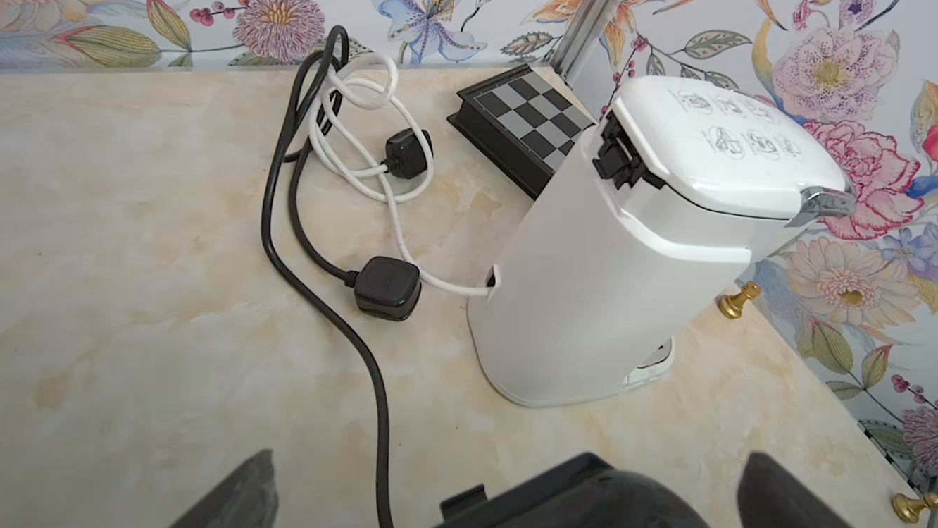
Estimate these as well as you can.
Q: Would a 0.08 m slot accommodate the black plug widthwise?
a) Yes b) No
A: a
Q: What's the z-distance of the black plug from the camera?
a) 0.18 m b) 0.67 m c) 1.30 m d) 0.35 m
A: d
